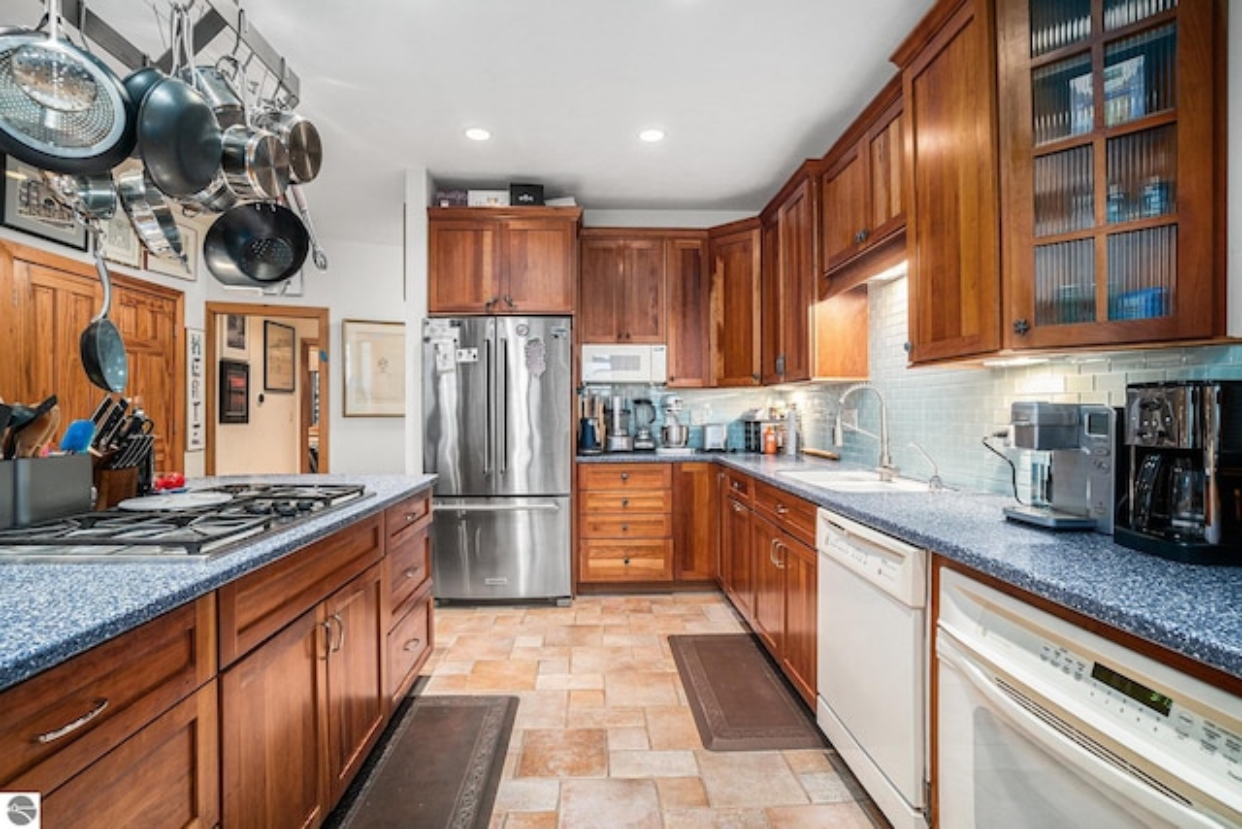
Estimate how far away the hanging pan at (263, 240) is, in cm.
200.4
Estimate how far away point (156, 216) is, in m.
1.793
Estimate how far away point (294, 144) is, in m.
1.829
